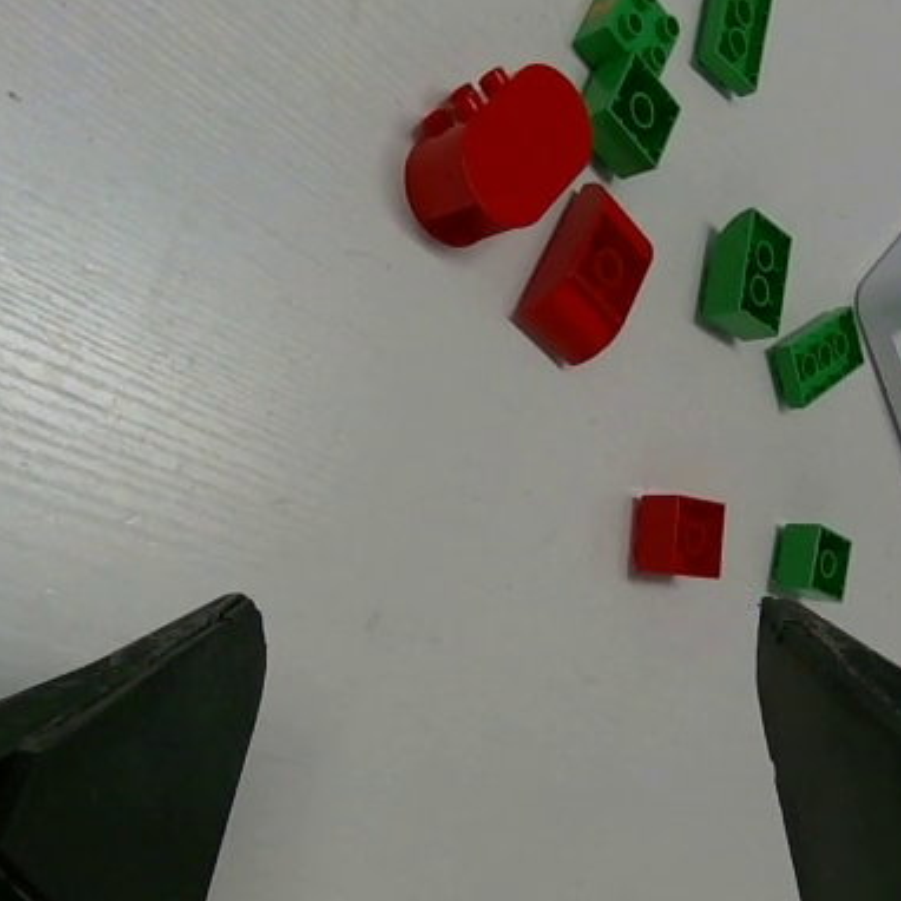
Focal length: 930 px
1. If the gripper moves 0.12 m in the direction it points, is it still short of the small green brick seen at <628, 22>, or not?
yes
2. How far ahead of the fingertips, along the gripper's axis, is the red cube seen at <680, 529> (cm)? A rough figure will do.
15 cm
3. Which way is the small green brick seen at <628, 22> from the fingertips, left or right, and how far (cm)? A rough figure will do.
4 cm right
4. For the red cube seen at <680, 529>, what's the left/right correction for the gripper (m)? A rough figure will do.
0.06 m right
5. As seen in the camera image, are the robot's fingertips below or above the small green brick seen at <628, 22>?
below
